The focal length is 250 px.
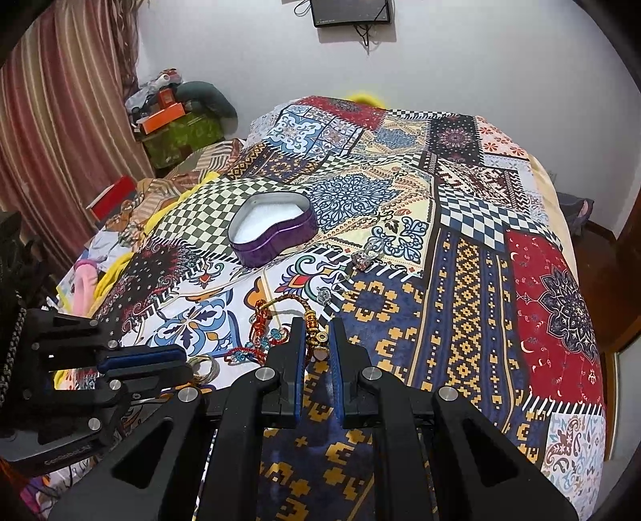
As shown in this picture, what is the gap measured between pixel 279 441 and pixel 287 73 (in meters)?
1.621

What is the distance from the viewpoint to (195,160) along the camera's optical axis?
103.0 centimetres

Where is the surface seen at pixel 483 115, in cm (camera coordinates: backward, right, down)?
(-90.3, 91.7, -80.1)

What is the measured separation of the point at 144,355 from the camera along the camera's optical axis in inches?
4.44

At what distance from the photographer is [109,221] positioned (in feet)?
2.418

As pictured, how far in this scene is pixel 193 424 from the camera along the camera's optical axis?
5.4cm

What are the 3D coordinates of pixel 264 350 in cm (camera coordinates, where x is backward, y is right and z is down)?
(-15.6, -3.2, 5.7)

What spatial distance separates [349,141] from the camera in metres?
0.542

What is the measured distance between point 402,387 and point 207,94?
1767 mm

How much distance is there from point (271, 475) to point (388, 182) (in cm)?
33.9

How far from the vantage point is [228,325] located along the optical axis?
176mm

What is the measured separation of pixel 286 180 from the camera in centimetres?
43.3

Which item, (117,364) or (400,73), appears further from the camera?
(400,73)

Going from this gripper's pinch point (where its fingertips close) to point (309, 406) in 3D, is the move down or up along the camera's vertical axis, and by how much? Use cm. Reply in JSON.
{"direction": "down", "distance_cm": 4.2}

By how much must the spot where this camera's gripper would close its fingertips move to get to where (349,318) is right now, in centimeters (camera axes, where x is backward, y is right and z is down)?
(-3.5, 2.4, 0.0)

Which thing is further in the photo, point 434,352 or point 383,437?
point 434,352

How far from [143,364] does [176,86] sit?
5.697 feet

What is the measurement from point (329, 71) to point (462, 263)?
1391 mm

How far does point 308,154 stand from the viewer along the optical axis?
509 millimetres

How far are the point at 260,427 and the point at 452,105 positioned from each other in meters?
1.476

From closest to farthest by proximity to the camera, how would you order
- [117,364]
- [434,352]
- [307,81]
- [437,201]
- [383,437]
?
[383,437] → [117,364] → [434,352] → [437,201] → [307,81]

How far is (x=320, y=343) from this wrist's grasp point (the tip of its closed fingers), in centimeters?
2.4

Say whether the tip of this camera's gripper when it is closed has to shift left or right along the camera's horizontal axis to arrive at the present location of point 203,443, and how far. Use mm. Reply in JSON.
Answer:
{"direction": "left", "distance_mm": 35}

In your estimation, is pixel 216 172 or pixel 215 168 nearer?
pixel 216 172

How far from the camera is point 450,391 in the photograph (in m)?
0.066

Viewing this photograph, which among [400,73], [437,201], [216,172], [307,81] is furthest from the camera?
[307,81]

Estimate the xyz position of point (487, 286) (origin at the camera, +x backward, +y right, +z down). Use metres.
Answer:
(-0.179, 0.155, 0.019)
